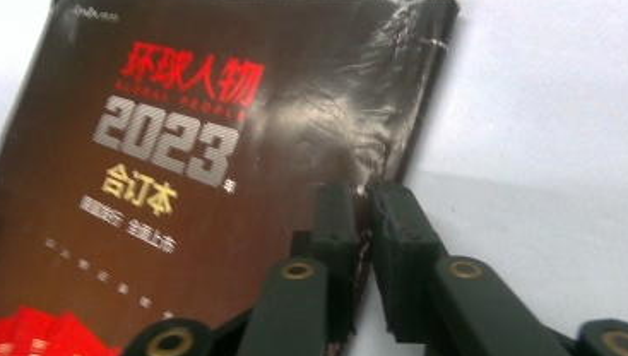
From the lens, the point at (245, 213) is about 11 cm away.
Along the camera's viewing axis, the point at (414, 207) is 8 cm out.
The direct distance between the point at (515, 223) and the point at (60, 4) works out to 24 cm.
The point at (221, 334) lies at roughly 6 cm from the camera.
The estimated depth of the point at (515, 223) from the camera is 10 cm.
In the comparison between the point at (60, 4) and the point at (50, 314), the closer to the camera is the point at (50, 314).
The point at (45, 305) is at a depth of 16 cm.
